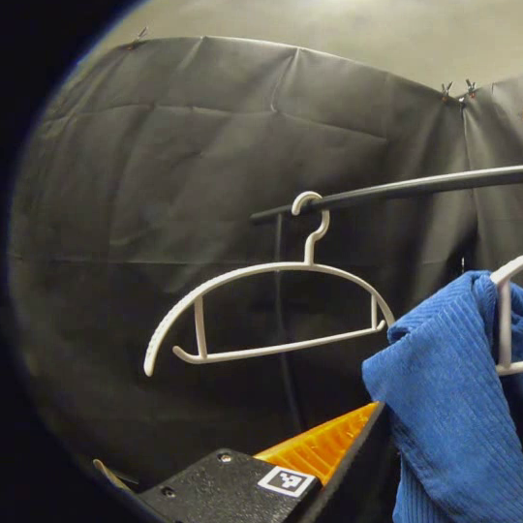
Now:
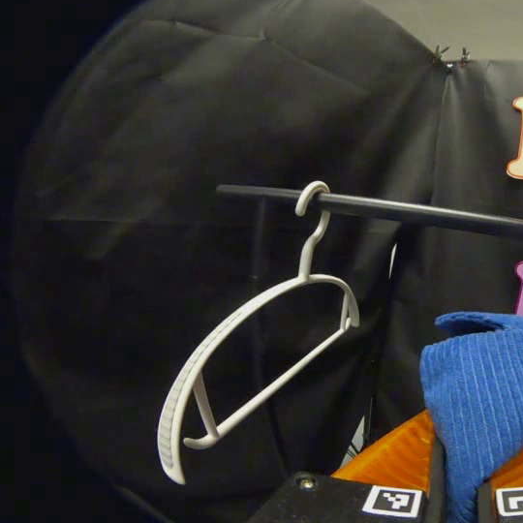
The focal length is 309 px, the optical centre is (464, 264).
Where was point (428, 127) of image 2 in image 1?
[458, 158]
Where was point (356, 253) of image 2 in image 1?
[416, 284]
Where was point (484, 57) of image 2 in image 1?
[488, 82]
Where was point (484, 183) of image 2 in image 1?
[522, 196]
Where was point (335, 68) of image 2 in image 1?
[349, 125]
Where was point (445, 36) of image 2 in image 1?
[448, 76]
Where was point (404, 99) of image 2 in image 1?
[425, 138]
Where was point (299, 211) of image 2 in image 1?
[294, 211]
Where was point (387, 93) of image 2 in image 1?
[407, 136]
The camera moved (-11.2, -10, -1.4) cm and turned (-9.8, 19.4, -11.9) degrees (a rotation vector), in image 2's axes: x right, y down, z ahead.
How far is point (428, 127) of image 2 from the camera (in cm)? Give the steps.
In image 1: (458, 158)
Lens distortion: too large to triangulate
Depth by eye: about 81.9 cm
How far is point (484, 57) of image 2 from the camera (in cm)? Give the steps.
In image 1: (488, 82)
Lens distortion: too large to triangulate
Depth by eye: about 84.4 cm
